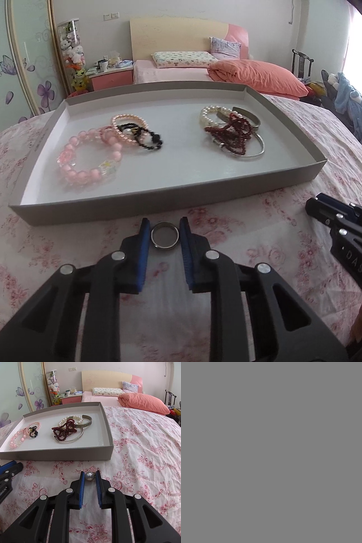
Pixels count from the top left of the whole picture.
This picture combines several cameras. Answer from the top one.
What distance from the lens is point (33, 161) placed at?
0.425ft

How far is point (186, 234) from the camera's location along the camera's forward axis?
96 millimetres

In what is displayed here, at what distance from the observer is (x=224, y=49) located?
1518mm

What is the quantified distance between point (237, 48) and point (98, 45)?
1.64 meters

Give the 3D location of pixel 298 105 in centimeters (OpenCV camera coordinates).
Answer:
(30.5, -18.8, 33.1)

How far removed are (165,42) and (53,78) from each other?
1.30 metres

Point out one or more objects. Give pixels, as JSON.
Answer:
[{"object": "ring", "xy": [164, 236]}]

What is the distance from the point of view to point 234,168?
16.9cm

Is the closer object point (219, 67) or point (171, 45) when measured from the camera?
point (219, 67)

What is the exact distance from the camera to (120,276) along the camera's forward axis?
6.4cm

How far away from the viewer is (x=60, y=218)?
0.11m

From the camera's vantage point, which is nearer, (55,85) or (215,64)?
(215,64)

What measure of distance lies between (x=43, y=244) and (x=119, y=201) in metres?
0.09

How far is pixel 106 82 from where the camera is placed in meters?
1.43

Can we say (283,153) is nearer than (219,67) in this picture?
Yes

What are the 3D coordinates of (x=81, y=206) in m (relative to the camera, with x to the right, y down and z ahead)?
(-0.067, 0.018, 0.102)

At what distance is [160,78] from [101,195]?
1.28 metres

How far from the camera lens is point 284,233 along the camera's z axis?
12.6cm
